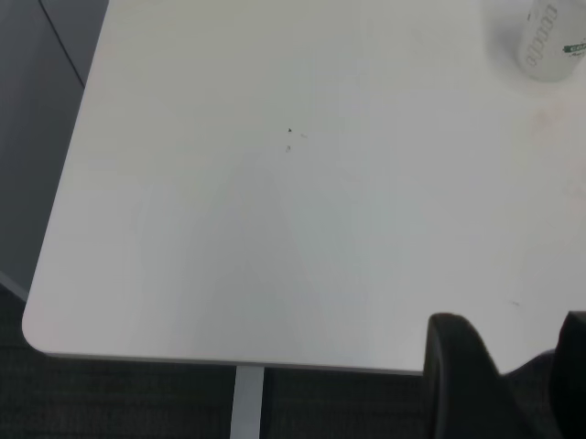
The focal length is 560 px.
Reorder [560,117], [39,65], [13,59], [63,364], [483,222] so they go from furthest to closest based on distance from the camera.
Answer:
[63,364] > [39,65] > [13,59] > [560,117] > [483,222]

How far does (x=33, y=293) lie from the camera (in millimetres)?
497

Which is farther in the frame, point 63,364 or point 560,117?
point 63,364

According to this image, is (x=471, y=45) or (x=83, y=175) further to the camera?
(x=471, y=45)

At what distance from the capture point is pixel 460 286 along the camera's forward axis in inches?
19.33

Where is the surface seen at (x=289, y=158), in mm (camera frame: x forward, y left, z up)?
(553, 9, 67)

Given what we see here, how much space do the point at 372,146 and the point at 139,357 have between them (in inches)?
11.49

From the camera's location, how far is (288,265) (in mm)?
504

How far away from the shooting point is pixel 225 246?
0.513 m

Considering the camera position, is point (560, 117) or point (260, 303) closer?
point (260, 303)

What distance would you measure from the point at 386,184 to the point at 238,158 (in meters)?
0.147

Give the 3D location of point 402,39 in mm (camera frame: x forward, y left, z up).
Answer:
(614, -112, 203)

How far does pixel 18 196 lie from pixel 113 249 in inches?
20.28

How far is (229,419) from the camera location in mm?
1304

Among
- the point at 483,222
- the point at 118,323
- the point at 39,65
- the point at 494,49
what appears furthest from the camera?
the point at 39,65

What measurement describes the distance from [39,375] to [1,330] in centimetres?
16.4

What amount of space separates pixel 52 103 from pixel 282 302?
0.704m

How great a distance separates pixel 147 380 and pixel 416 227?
102.0cm

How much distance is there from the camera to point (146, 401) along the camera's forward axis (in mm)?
1326

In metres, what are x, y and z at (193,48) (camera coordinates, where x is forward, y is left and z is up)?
(0.616, 0.115, 0.195)

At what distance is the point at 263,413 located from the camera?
130.1 cm

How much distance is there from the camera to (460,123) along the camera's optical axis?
1.857 ft

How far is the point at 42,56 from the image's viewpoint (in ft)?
3.059
